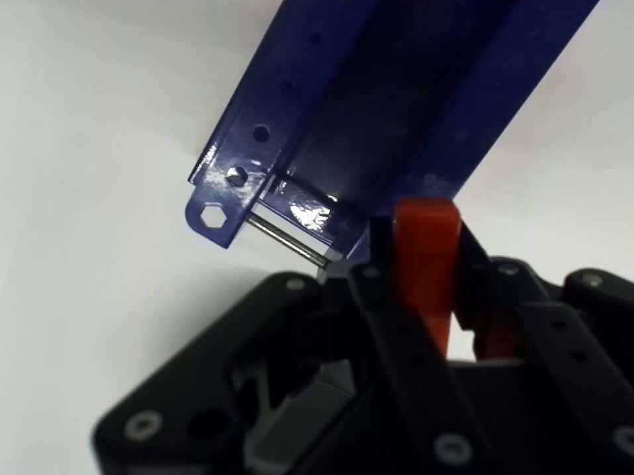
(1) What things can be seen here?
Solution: A blue metal part, a metal rod, a black gripper with an orange piece, and a white surface.
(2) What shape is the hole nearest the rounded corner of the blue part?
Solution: It is a hexagon.
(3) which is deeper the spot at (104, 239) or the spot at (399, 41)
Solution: The spot at (104, 239)
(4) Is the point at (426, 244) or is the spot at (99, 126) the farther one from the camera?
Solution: The spot at (99, 126)
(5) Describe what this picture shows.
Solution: A black gripper with an orange piece is next to a glossy blue metal part with holes and a thin metal rod at its end, all over a white surface.
